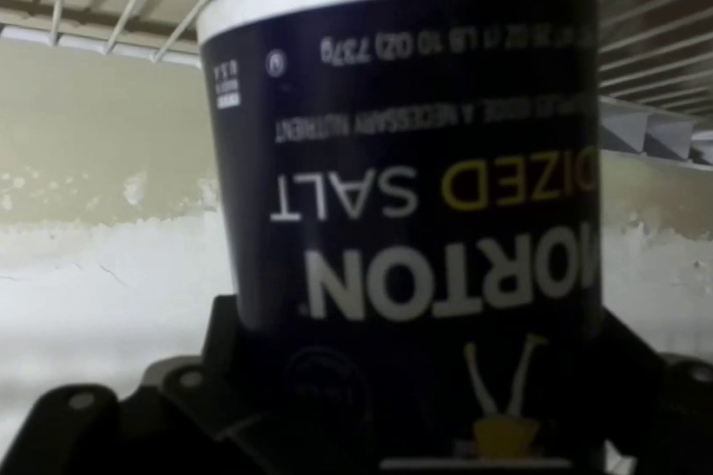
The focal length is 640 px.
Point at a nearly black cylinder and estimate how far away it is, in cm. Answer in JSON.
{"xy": [399, 62], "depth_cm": 10.2}
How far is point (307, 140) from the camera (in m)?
0.108
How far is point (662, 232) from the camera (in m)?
0.552
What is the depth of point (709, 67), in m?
0.325
